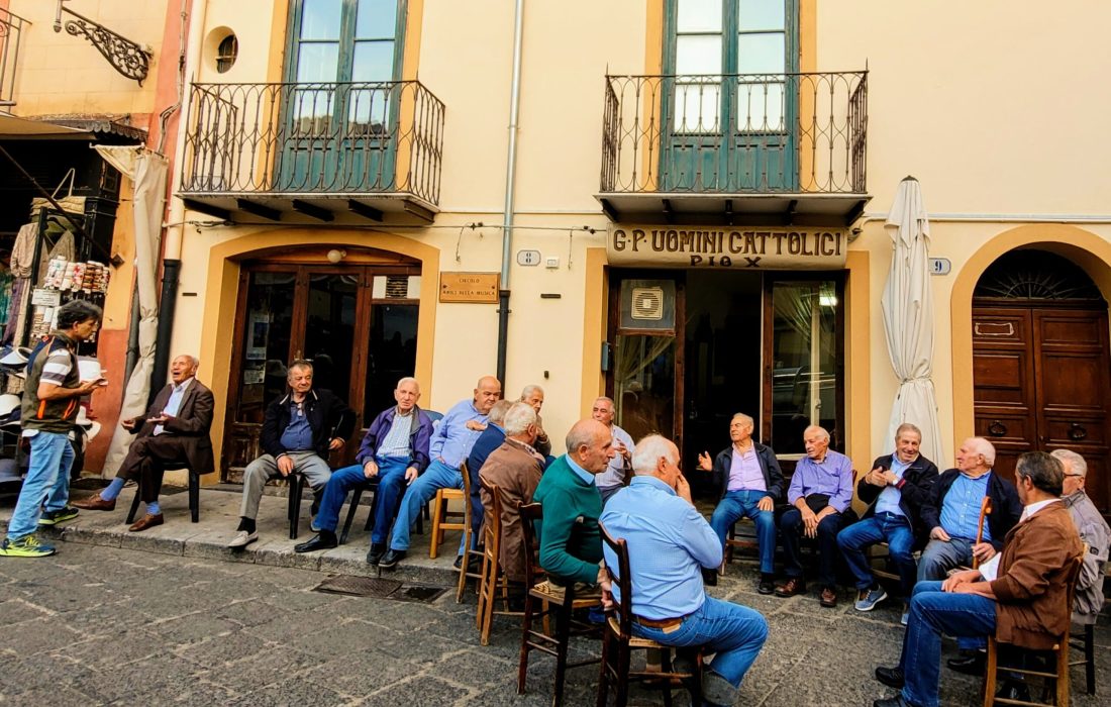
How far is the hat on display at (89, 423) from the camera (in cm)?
647.7
